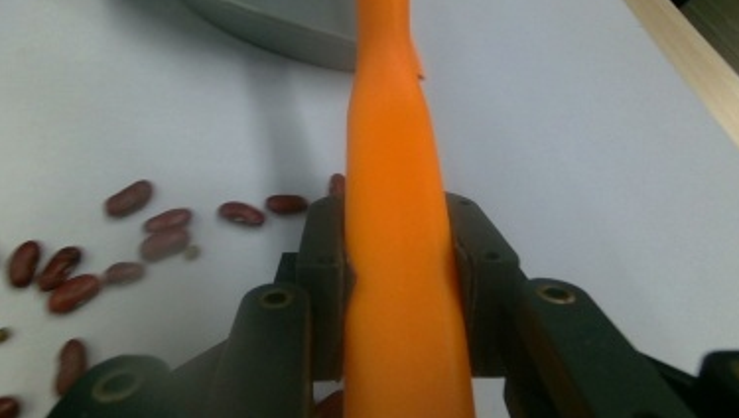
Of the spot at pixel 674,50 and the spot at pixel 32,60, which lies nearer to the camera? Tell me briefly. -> The spot at pixel 32,60, it seems.
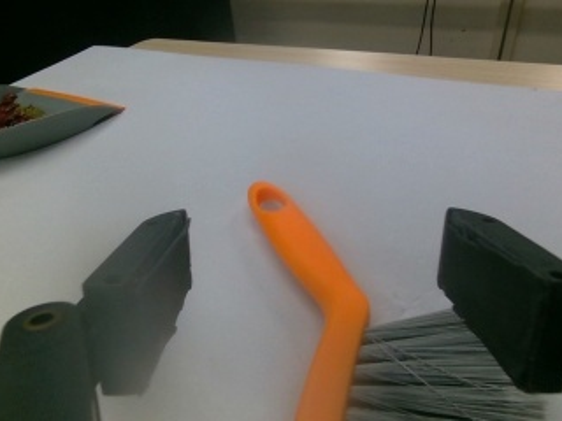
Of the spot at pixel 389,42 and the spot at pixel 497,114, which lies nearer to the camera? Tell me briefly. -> The spot at pixel 497,114, it seems.
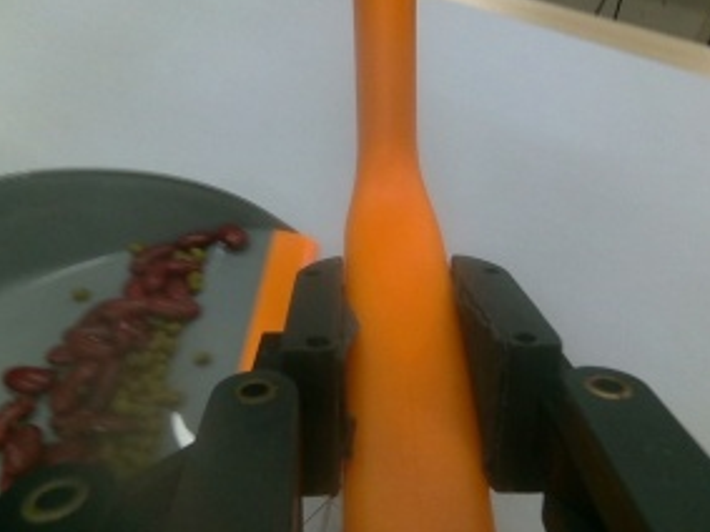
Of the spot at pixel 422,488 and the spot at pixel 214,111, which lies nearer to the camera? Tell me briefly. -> The spot at pixel 422,488, it seems.
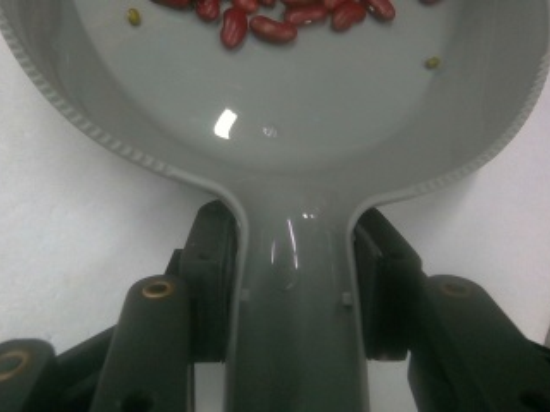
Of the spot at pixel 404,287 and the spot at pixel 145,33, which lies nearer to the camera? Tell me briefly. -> The spot at pixel 404,287, it seems.
